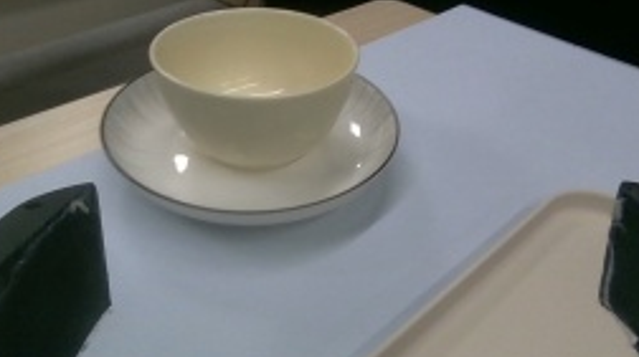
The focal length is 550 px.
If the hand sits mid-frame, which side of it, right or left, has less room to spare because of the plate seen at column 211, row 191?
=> Left
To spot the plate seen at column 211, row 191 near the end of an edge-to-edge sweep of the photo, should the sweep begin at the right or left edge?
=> Right
